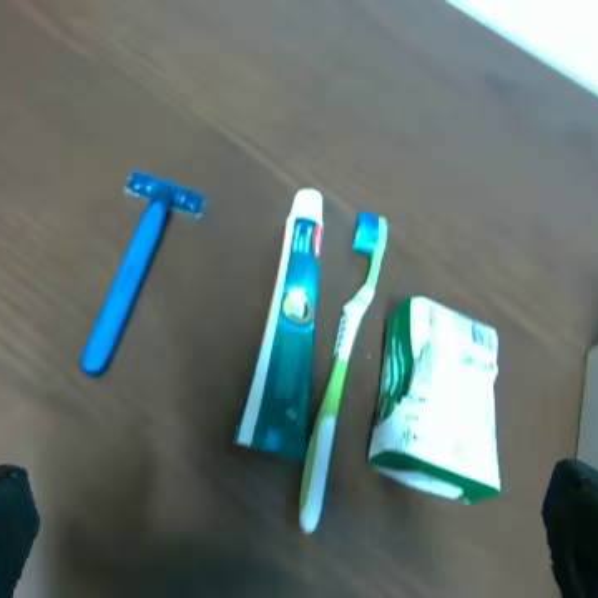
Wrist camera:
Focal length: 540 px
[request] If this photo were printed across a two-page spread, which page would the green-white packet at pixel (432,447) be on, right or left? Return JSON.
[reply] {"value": "right"}
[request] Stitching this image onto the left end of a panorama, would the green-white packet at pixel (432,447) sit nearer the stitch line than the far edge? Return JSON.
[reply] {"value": "yes"}
